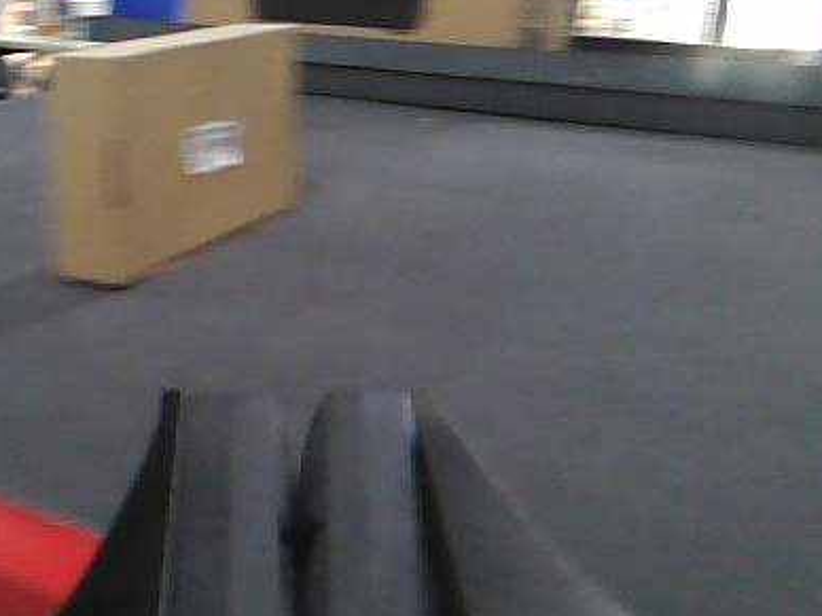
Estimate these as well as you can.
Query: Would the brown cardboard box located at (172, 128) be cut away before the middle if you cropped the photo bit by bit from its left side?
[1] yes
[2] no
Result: 1
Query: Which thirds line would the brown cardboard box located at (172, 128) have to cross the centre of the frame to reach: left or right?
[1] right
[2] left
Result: 1
